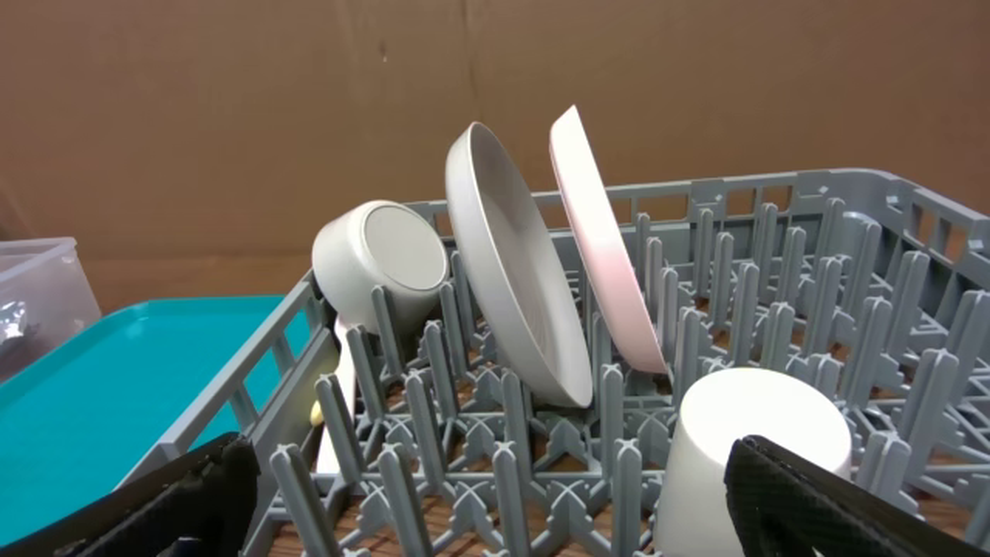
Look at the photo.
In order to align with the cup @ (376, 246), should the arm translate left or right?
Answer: Left
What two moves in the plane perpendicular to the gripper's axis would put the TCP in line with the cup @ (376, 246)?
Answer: Left 8.9 cm / down 6.8 cm
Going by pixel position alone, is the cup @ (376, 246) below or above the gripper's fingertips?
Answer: Above
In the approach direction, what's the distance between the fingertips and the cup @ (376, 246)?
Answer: 28.7 cm
